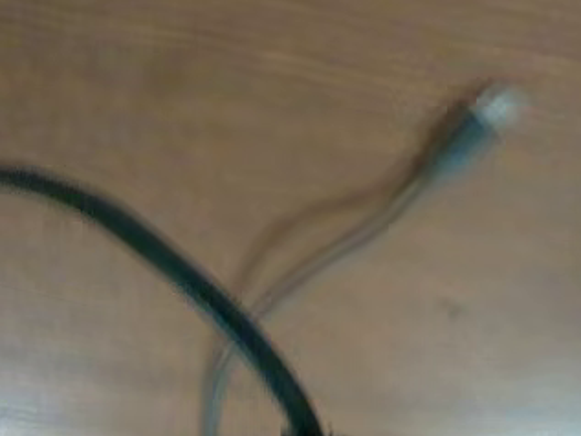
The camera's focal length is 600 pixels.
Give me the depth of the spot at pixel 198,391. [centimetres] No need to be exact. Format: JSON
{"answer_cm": 26}
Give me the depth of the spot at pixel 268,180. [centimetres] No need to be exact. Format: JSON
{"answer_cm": 25}
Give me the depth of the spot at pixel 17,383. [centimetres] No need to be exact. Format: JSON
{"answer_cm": 26}
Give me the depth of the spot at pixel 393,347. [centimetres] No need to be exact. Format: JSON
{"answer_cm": 25}
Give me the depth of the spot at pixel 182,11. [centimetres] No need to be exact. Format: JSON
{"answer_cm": 24}
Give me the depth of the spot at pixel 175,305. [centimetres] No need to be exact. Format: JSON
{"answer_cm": 26}
